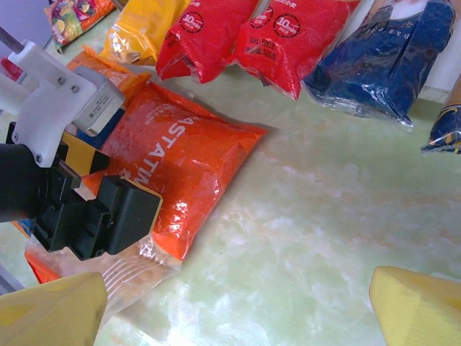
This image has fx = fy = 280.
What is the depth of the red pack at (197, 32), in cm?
24.8
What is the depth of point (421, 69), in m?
0.185
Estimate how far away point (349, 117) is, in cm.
28.6
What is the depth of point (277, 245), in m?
0.266
